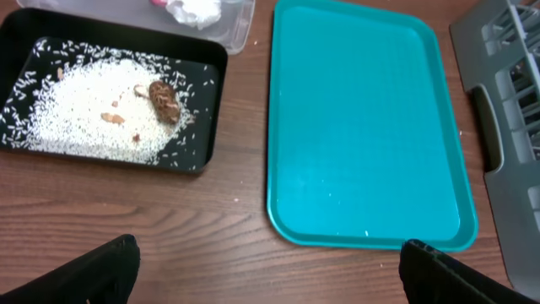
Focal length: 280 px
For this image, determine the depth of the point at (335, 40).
0.467 metres
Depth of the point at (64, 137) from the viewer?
0.326 metres
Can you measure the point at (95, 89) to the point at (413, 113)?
0.471 metres
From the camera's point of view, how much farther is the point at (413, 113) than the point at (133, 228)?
0.135 metres
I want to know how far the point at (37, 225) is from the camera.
0.294 metres
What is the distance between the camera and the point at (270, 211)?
0.332 metres
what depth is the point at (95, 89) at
0.355 metres
